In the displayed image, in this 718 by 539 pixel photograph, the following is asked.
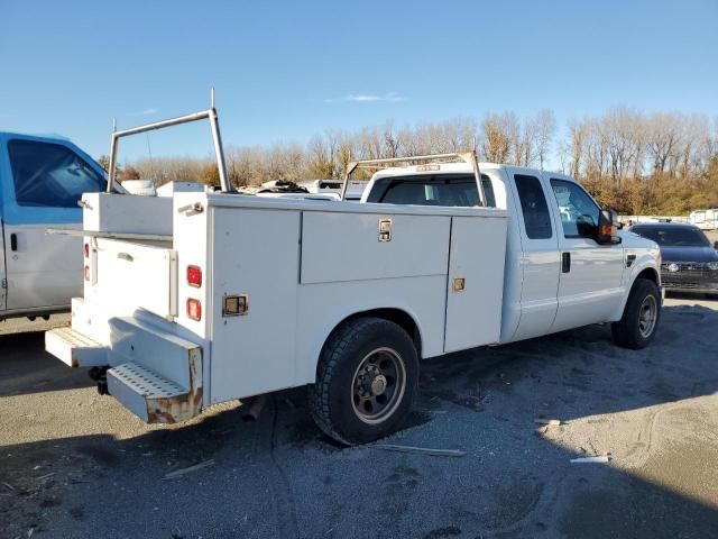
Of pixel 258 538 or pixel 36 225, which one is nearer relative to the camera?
pixel 258 538

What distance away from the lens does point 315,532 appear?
2988 mm

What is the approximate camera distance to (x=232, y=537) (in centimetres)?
291

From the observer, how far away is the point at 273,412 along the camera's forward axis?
460 cm

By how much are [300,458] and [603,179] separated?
49401mm

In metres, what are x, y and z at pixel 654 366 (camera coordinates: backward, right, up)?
(-6.35, 3.29, -1.08)

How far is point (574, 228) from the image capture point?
5906 mm

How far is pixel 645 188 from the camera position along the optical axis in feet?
153

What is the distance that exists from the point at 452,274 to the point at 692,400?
2.81m

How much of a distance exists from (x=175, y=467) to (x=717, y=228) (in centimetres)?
4193

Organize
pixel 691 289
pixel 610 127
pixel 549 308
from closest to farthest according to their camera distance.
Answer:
pixel 549 308 → pixel 691 289 → pixel 610 127

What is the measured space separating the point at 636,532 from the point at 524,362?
3.23 m

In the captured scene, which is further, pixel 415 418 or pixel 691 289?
pixel 691 289

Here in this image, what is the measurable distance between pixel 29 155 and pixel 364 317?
414cm

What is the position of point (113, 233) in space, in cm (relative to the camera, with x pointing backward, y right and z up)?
(-444, -191, 28)

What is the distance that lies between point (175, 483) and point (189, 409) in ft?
2.07

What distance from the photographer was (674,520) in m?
3.24

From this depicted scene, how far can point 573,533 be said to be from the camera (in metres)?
3.07

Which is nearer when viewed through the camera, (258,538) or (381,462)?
(258,538)

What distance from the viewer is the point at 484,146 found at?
117ft

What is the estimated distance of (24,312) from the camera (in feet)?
18.7

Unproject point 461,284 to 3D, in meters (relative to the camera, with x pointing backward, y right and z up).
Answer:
(-4.47, 0.80, -0.12)

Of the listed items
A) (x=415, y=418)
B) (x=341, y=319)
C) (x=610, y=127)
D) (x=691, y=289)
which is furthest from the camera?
(x=610, y=127)
